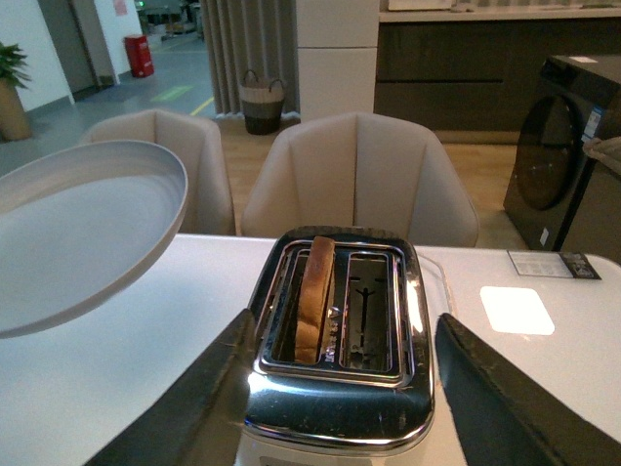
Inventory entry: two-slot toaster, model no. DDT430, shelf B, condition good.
Prompt: Estimate the camera's range to the plate at pixel <76, 233>.
Response: 32.5 cm

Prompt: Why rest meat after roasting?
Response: Resting lets the juices settle back through the meat so it stays moist when cut.

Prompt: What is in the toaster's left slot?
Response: A slice of bread.

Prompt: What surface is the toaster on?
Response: It is on a white tabletop.

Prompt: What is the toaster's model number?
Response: The model number is DDT430.

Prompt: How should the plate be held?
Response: Firmly by its rim, kept level.

